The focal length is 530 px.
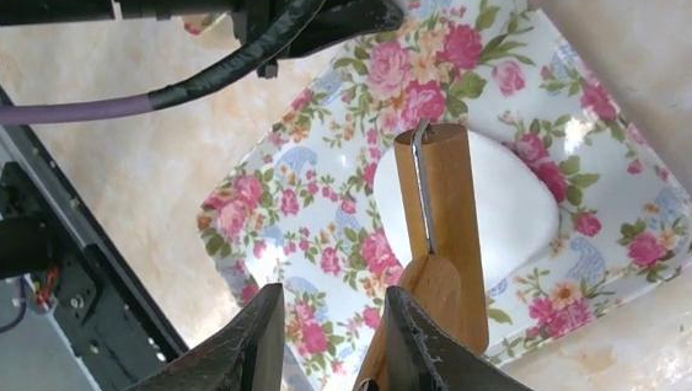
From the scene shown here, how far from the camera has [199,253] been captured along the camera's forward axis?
460 millimetres

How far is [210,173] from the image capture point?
0.442 metres

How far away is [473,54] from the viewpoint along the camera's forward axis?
31.1 centimetres

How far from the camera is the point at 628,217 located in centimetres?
27.7

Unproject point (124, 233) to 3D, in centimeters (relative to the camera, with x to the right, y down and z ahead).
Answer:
(-21.6, 3.7, 51.8)

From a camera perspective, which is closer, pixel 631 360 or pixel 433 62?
pixel 631 360

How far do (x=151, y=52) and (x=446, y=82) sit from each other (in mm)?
273

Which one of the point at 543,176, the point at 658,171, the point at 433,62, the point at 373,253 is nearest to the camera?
the point at 658,171

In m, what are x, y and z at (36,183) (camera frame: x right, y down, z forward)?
(-0.341, -0.012, 0.587)

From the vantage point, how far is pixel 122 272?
545mm

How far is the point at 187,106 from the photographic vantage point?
0.447 metres

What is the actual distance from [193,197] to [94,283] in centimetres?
17.8

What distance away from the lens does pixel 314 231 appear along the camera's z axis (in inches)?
15.20

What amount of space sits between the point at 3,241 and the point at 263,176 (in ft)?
1.022

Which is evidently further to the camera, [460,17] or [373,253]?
[373,253]

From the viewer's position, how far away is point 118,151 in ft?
1.657

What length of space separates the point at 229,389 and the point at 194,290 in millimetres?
415

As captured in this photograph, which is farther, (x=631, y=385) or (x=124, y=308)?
(x=124, y=308)

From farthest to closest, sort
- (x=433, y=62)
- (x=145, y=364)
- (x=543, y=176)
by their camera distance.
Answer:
(x=145, y=364)
(x=433, y=62)
(x=543, y=176)

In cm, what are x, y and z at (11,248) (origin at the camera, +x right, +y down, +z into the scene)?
(-33.8, 5.4, 53.4)

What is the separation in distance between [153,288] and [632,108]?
16.73 inches

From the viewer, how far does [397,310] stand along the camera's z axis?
0.121 meters

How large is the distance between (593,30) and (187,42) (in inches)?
11.99
